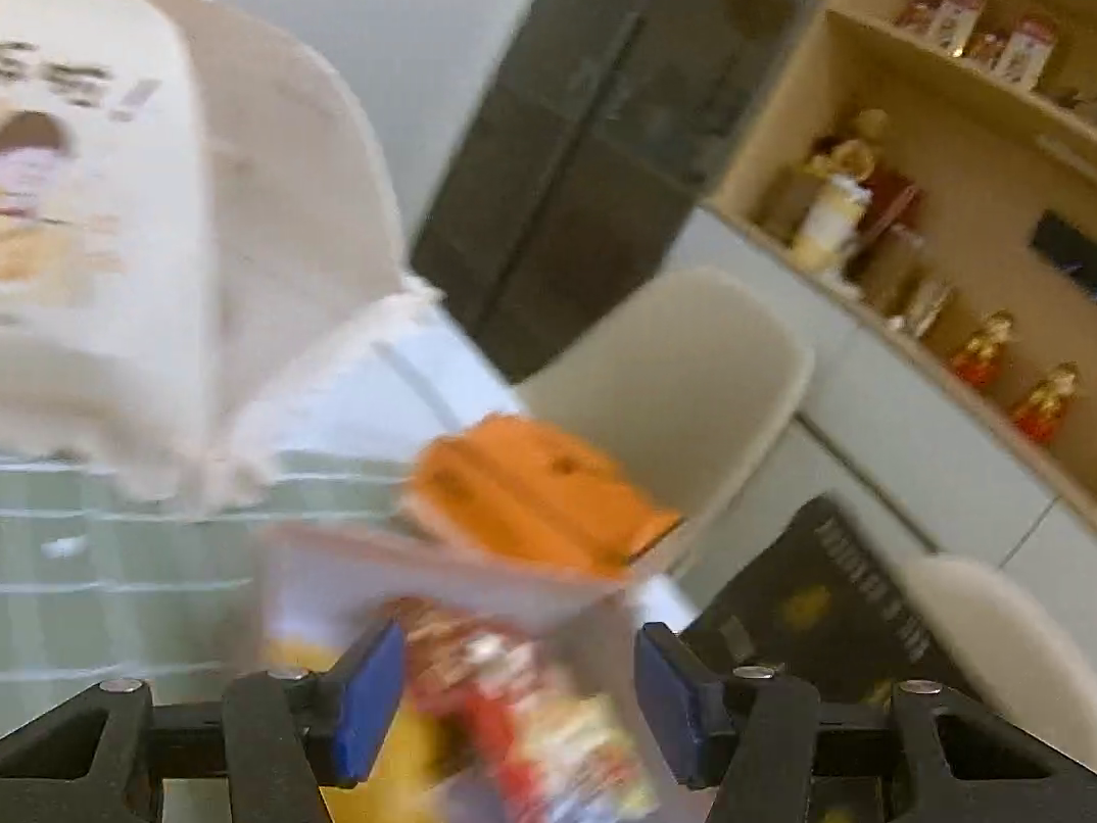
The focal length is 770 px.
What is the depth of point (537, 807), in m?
0.280
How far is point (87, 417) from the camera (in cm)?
37.8
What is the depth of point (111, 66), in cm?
37.6
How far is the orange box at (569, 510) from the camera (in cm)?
46.2
